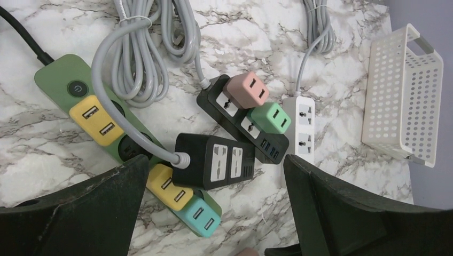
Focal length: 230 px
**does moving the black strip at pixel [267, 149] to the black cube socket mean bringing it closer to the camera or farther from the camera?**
closer

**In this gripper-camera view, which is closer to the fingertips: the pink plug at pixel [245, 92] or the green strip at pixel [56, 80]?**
pink plug

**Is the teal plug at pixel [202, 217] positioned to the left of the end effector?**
Yes.

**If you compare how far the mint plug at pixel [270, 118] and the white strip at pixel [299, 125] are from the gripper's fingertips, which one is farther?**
white strip

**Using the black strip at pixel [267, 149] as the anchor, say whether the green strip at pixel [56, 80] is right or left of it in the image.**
left

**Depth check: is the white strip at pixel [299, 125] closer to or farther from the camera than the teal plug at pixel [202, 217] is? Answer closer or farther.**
farther

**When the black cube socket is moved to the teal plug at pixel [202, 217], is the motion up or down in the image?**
down

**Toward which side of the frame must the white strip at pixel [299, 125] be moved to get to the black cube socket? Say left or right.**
left

